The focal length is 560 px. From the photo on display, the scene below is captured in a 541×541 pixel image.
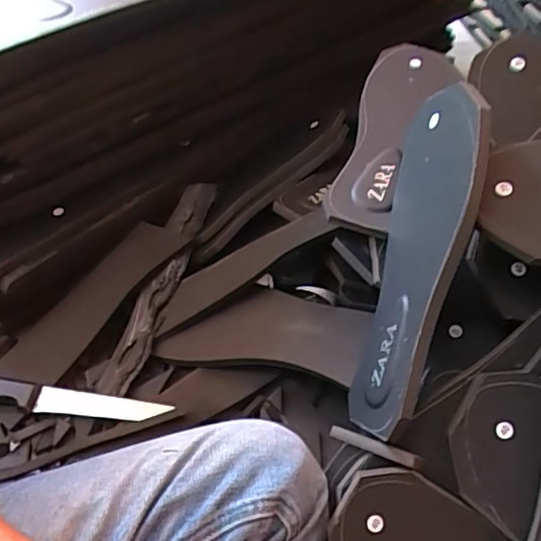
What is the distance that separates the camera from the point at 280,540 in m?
0.35

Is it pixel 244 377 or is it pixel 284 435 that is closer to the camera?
pixel 284 435

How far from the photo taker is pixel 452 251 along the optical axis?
0.36 m

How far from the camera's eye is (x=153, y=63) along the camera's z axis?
0.56m

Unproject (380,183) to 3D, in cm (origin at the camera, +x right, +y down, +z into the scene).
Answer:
(9.4, -7.4, 47.7)

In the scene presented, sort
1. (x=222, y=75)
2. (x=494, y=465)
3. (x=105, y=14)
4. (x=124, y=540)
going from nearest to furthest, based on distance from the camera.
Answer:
(x=124, y=540)
(x=494, y=465)
(x=105, y=14)
(x=222, y=75)

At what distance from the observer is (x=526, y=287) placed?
40.8 cm

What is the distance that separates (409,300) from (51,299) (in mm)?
381

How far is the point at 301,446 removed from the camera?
0.39 metres

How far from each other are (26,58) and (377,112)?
1.030 feet

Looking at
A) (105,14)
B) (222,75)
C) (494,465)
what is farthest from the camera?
(222,75)

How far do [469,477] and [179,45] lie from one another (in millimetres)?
469

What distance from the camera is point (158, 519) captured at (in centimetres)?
33.8

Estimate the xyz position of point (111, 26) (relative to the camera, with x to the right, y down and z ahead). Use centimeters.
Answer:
(-14.0, -21.4, 49.4)

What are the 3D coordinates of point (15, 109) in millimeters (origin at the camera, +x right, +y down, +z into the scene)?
(-224, -141, 493)

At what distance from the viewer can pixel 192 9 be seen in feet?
1.81

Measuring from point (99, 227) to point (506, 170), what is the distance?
1.296ft

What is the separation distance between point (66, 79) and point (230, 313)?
26.4 cm

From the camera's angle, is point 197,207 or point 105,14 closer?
point 105,14

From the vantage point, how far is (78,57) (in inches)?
19.57

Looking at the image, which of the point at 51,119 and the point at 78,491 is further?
the point at 51,119

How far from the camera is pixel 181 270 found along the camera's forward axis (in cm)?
59.5

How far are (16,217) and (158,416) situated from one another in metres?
0.25
